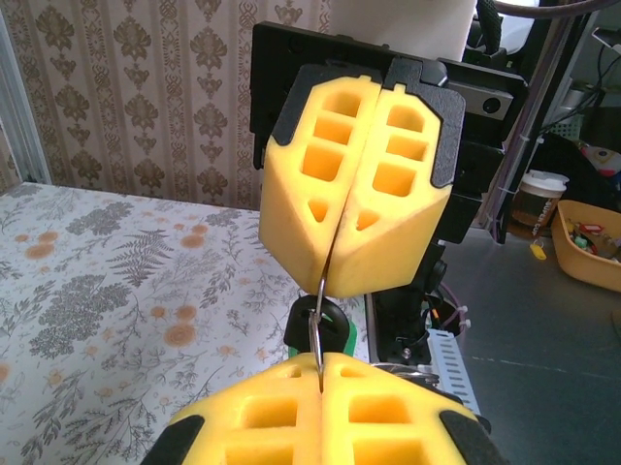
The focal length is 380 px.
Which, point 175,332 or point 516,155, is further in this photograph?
point 516,155

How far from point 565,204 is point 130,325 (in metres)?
0.900

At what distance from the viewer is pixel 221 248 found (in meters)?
0.673

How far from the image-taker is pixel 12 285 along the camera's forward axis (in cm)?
54.1

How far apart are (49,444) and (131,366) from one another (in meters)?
0.104

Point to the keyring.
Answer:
(316, 315)

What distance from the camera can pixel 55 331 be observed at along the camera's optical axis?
0.483 meters

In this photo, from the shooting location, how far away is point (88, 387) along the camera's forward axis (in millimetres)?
425

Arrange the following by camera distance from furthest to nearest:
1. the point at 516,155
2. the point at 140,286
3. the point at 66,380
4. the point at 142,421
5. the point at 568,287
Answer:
the point at 516,155 → the point at 568,287 → the point at 140,286 → the point at 66,380 → the point at 142,421

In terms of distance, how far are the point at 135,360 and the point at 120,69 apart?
55.5cm

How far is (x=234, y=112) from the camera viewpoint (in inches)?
29.46

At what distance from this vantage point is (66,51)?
27.71 inches

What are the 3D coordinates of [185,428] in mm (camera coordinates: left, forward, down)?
(21, 60, 31)

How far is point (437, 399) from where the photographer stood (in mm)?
67

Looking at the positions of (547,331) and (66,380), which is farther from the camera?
(547,331)

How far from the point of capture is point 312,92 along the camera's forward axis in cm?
11.2

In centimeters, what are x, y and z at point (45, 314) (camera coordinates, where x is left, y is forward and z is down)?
(36.2, 50.4, 11.0)

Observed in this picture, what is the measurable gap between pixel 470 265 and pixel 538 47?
40.1 cm
